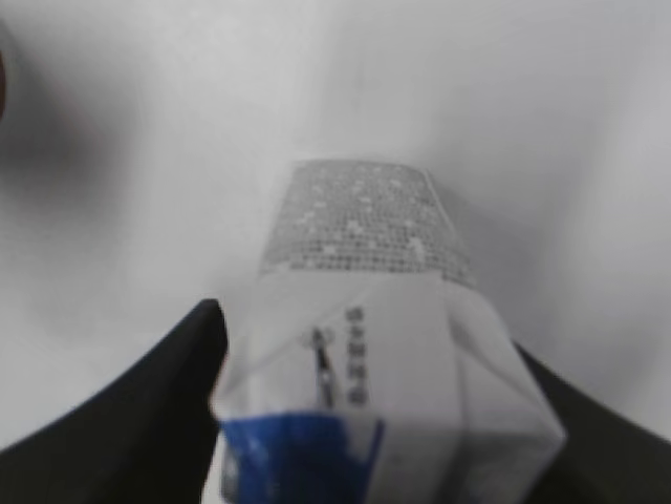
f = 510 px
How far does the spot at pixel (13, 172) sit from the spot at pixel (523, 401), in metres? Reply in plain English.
The distance separating the spot at pixel (523, 401) and the spot at pixel (13, 172) is roughly 0.146 meters.
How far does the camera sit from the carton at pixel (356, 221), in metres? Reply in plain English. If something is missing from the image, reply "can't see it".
From the viewpoint of this photo, the carton at pixel (356, 221) is 0.085 meters away.
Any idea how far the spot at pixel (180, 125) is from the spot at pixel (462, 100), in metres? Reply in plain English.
In the real scene, the spot at pixel (180, 125) and the spot at pixel (462, 100) are separated by 0.078 meters, point to point.
